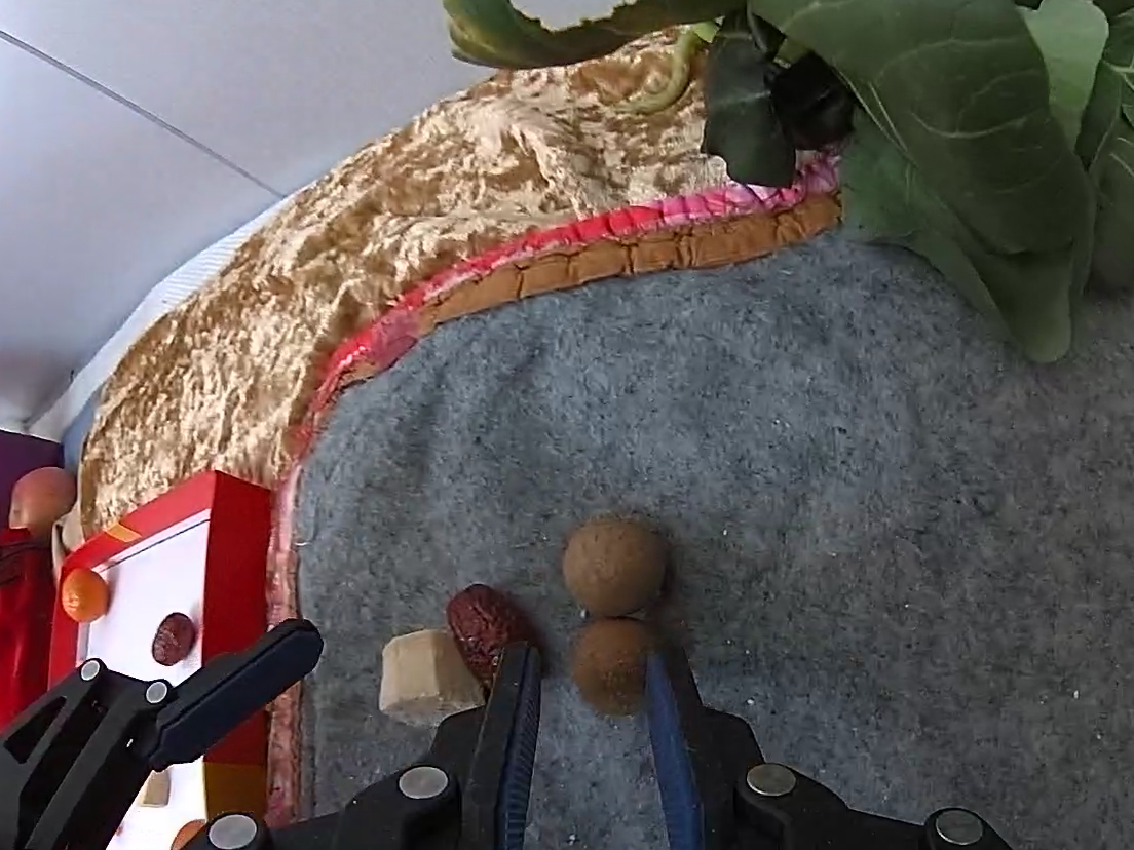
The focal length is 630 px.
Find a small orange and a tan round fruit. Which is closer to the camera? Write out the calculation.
Small orange: pixel (84, 596), depth ≈ 30.4 cm
Tan round fruit: pixel (615, 559), depth ≈ 13.5 cm
Compare the depths: 13.5 < 30.4
Closer to the camera: tan round fruit
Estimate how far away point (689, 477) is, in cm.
14.1
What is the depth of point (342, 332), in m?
0.217
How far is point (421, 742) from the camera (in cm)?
17.5
